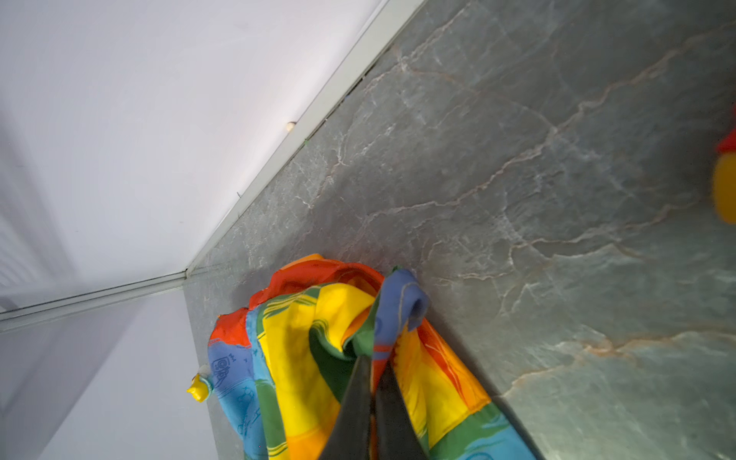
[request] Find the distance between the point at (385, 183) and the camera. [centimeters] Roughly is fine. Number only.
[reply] 15
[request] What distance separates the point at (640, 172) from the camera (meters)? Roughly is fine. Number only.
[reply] 0.08
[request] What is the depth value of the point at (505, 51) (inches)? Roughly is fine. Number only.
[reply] 4
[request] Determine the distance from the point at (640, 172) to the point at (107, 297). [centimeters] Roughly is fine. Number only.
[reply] 87
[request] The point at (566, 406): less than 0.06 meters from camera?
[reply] Nope
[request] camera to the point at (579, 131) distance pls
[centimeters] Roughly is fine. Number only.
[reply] 9
